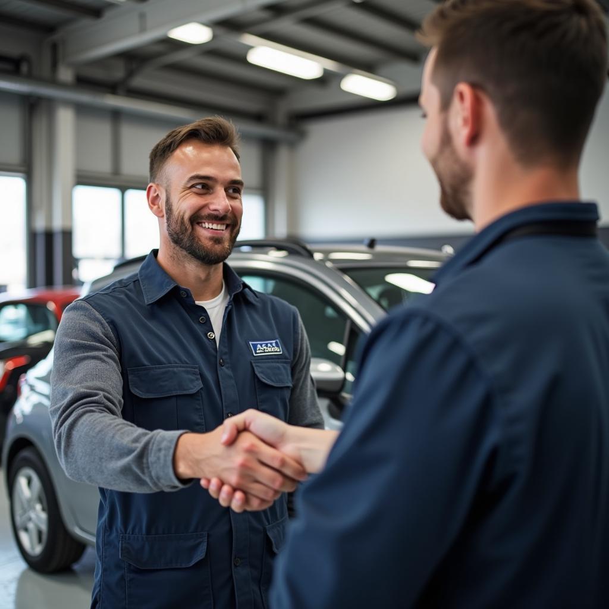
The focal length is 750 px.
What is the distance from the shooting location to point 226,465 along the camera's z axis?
1.43m

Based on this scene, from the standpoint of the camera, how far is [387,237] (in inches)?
557

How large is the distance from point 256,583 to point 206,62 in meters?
12.6

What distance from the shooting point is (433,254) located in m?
3.78

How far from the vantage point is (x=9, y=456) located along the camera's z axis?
157 inches

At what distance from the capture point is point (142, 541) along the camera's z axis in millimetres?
1752

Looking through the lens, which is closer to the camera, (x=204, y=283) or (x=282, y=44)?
(x=204, y=283)

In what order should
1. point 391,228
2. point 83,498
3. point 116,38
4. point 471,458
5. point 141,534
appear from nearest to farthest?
point 471,458
point 141,534
point 83,498
point 116,38
point 391,228

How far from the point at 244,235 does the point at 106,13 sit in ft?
19.0

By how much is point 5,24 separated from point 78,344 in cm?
1093

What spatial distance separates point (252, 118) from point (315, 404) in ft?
45.0

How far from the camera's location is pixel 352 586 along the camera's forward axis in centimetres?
78

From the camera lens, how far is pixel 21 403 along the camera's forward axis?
3.79 m

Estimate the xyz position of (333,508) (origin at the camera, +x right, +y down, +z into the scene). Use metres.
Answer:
(0.03, 0.22, 0.81)

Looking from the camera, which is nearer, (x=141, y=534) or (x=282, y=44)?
(x=141, y=534)

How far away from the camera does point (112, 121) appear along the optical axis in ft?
41.5

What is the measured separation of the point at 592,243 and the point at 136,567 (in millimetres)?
1298

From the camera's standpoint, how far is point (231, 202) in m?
2.13

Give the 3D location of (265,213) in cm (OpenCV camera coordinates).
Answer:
(-82, -191, 1566)

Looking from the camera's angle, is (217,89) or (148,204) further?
(217,89)

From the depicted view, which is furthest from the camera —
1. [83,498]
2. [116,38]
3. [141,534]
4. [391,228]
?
[391,228]

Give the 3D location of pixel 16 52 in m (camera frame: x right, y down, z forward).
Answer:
(-4.33, -3.79, 11.23)

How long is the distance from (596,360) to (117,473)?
1.04 m
